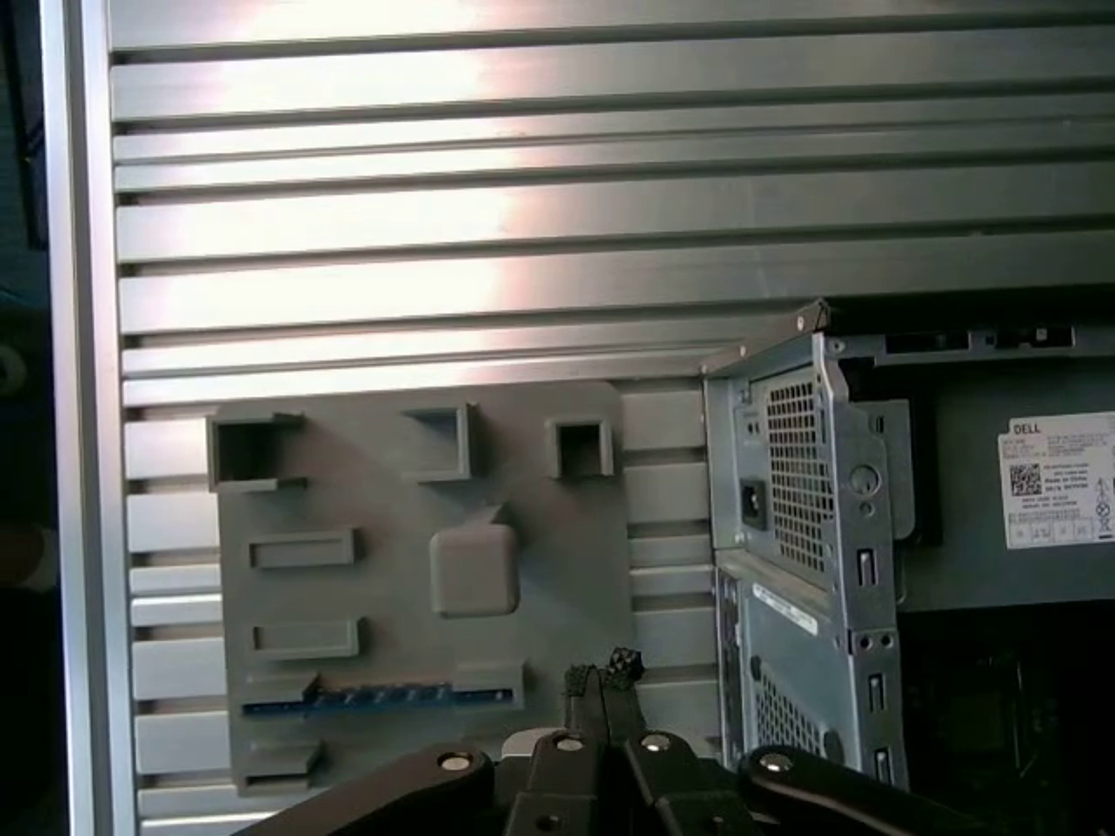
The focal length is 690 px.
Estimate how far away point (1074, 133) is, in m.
0.391
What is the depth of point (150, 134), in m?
0.383
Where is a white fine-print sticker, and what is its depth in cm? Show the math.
Position in the image: (1054, 457)
Endpoints: (1055, 417), (1063, 544)
Span in the image = √((1063 - 1055)² + (544 - 417)²) = 127 px
Physical span ≈ 4.2 cm
Depth = focal length · physical span / span in the image = 690 · 4.2 / 127 = 22.8 cm
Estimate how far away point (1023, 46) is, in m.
0.392
